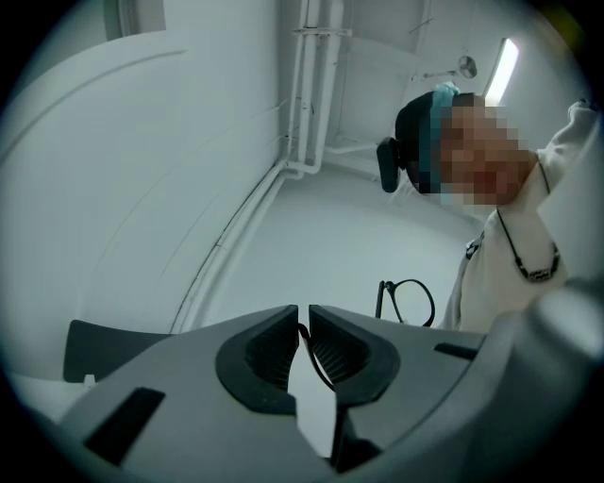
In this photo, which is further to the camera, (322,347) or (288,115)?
(288,115)

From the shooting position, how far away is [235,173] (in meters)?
0.89

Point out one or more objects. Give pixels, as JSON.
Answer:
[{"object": "glasses", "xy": [314, 360]}]

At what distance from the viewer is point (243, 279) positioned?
109.8 centimetres

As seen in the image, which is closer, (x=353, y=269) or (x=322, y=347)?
(x=322, y=347)

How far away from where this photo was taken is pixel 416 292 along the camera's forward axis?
1.17m

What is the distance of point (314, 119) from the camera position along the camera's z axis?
1.24 metres

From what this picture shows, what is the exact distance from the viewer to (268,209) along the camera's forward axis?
152.7cm

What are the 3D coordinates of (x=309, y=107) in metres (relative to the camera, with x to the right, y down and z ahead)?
(0.057, -1.213, 1.032)

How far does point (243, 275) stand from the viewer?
111.4 centimetres

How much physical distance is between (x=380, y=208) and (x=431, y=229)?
2.876 ft

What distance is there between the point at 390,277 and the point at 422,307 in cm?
46.7

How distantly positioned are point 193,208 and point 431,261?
90.76 inches

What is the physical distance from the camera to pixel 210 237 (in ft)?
2.73

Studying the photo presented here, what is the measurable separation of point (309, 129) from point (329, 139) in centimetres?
78.2

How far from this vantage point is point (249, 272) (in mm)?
1141

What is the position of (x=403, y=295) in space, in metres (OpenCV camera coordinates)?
(0.969, 0.550, 1.156)

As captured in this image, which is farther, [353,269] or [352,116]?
[352,116]
